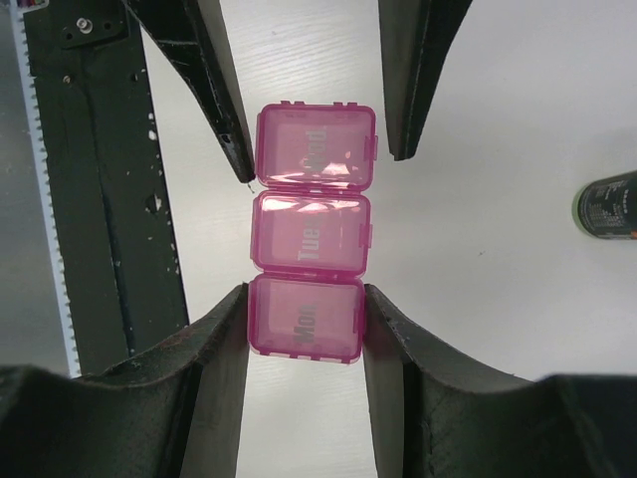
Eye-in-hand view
Along the camera's viewing axis, point <266, 407> is 35.6 cm out.
Looking through the camera, point <305, 51> is about 34.8 cm away.
Along the camera's viewing axis, point <7, 247> is 38.4 cm out.
From where the picture was taken, point <543, 324> is about 32.5 cm away.
The picture puts point <444, 156> at a depth of 33.4 cm.
From point <543, 324> to point <7, 247> it is 50.7 cm.
